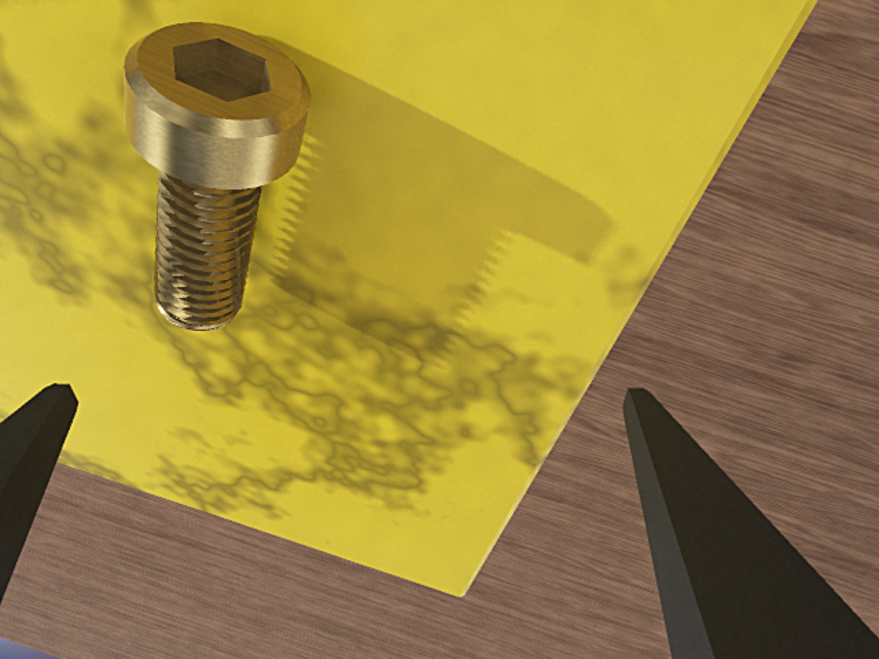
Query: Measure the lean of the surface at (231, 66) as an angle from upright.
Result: About 90°
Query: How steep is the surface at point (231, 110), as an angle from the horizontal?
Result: About 90°
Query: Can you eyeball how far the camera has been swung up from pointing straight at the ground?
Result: About 48°
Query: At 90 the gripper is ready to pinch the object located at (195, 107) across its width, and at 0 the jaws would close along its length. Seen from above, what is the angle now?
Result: About 72°
